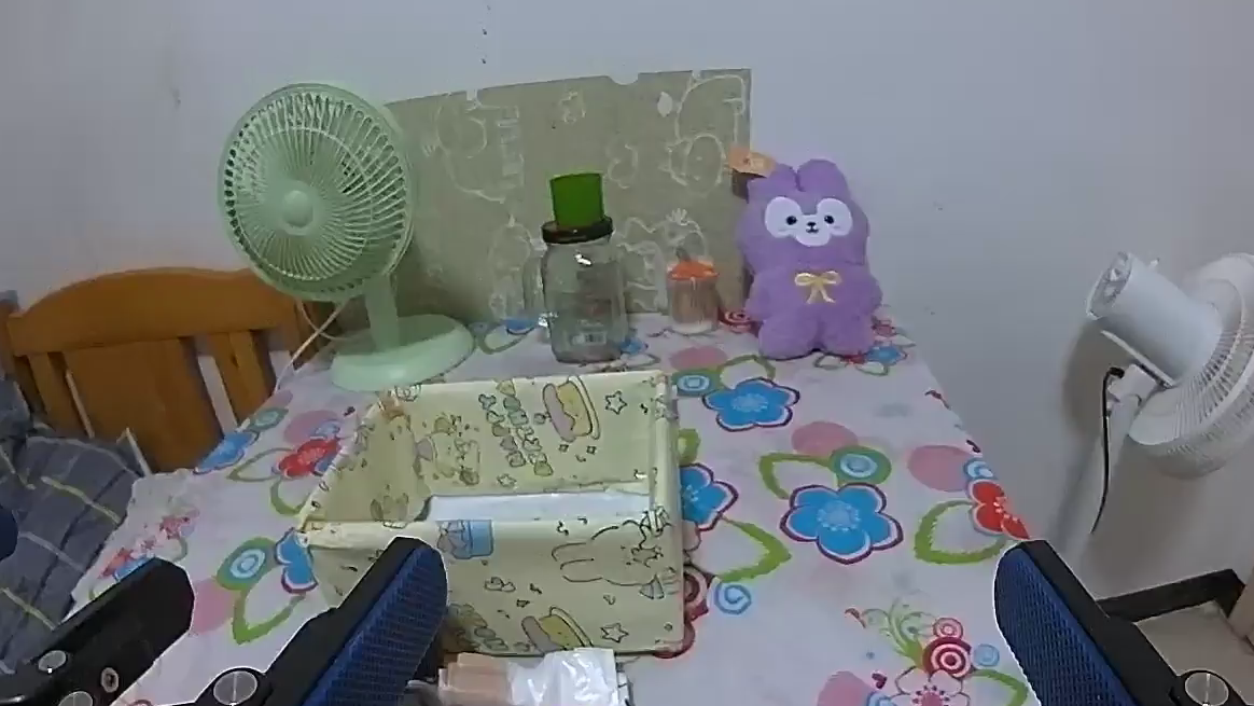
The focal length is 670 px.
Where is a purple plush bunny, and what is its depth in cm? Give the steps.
Location: (798, 233)
Endpoints: (751, 267), (865, 253)
Apparent span = √((865 − 751)² + (267 − 253)²) = 115 px
Physical span ≈ 11.7 cm
Depth = focal length × physical span ÷ apparent span = 670 × 11.7 ÷ 115 = 68.2 cm
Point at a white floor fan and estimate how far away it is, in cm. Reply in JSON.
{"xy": [1217, 340], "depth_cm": 59.9}
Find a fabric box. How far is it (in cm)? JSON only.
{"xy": [541, 485], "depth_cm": 43.9}
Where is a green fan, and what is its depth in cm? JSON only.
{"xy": [314, 164], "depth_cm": 48.9}
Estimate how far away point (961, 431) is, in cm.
52.3
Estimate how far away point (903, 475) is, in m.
0.472
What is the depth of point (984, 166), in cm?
73.1
